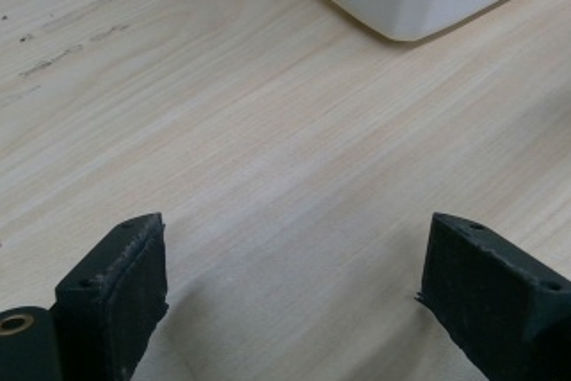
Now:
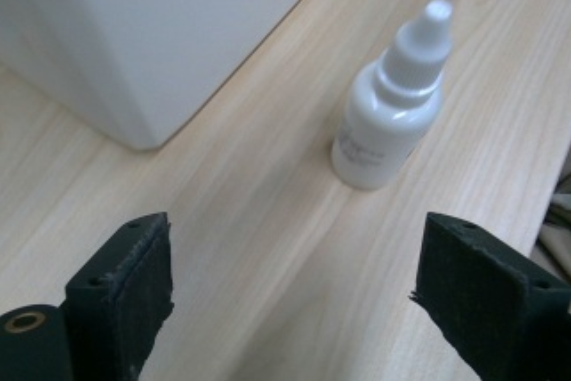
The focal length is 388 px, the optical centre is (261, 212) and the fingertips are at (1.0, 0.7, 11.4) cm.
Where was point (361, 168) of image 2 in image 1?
out of view
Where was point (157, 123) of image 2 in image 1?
[436, 11]
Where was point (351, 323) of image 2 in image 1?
out of view
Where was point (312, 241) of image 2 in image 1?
out of view
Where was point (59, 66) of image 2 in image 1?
out of view
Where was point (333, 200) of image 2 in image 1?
out of view
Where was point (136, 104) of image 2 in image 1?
out of view
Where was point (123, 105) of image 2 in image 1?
out of view
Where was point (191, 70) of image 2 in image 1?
out of view
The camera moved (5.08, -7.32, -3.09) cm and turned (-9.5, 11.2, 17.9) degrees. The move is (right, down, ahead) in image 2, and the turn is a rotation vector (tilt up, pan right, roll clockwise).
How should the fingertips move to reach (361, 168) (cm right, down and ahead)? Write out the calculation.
In image 1: out of view, so can't triangulate
Depth ≈ 15.7 cm
Right of the camera = (x − centre x) × depth ÷ focal length = (361 − 261) × 15.7 ÷ 388 = 4.0 cm
Down from the camera = (y − centre y) × depth ÷ focal length = (168 − 212) × 15.7 ÷ 388 = -1.8 cm
From the fingertips = (right, down, depth) − fingertips = (4.0, -1.8, 15.7) − (1.0, 0.7, 11.4) = (3.0, -2.5, 4.3) cm
Between the fingers? no
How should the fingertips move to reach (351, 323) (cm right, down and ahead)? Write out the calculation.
In image 1: out of view, so can't triangulate
Depth ≈ 15.4 cm
Right of the camera = (x − centre x) × depth ÷ focal length = (351 − 261) × 15.4 ÷ 388 = 3.6 cm
Down from the camera = (y − centre y) × depth ÷ focal length = (323 − 212) × 15.4 ÷ 388 = 4.4 cm
From the fingertips = (right, down, depth) − fingertips = (3.6, 4.4, 15.4) − (1.0, 0.7, 11.4) = (2.6, 3.7, 4.0) cm
Between the fingers? no
